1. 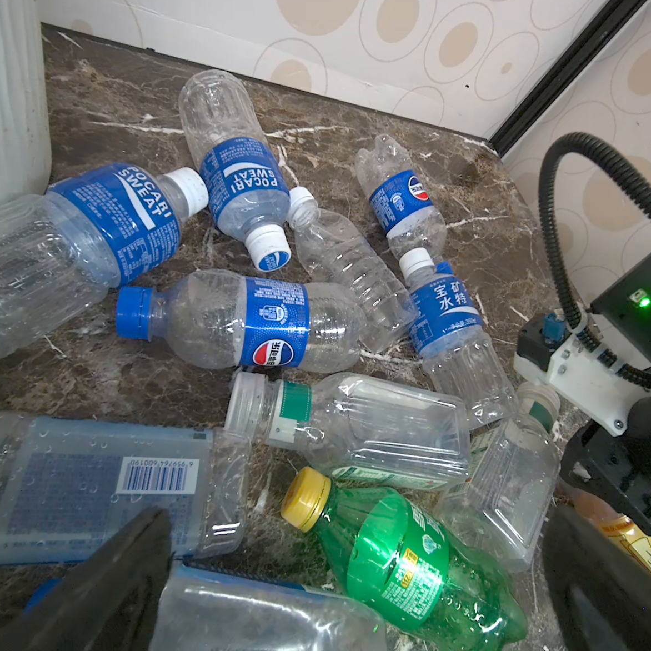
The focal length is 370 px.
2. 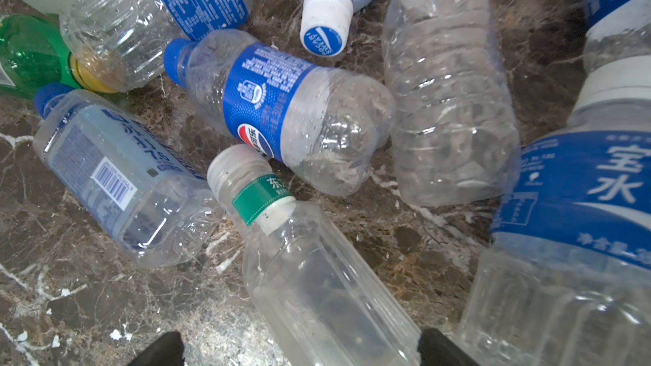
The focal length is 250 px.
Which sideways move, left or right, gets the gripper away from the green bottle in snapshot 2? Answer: Right
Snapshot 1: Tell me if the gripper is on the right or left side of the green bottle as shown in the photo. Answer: Left
